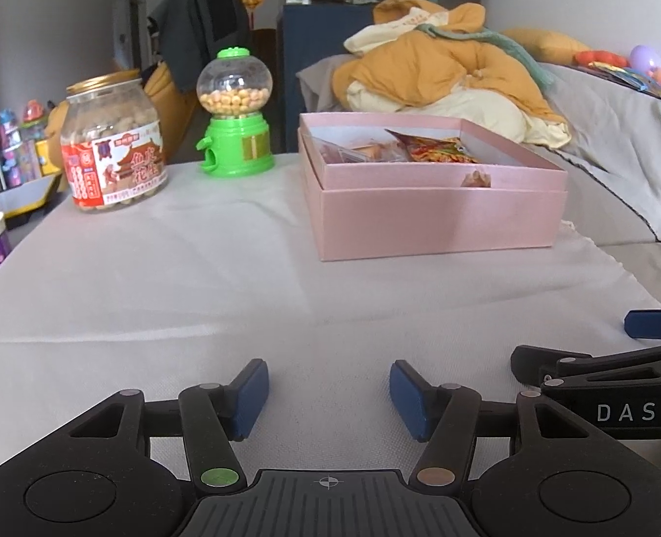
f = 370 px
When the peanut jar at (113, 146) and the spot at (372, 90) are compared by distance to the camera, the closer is the peanut jar at (113, 146).
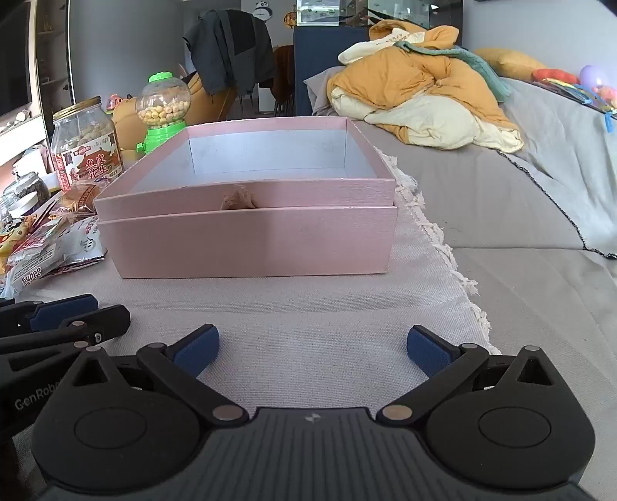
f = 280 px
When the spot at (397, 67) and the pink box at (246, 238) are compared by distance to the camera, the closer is the pink box at (246, 238).
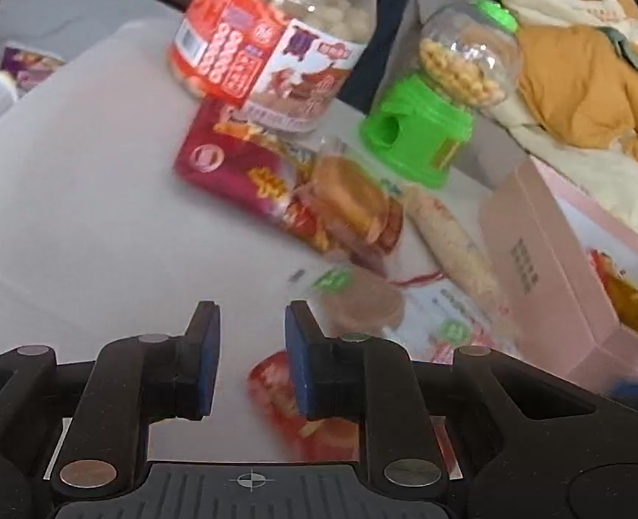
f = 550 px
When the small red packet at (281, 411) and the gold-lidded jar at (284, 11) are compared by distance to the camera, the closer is the small red packet.
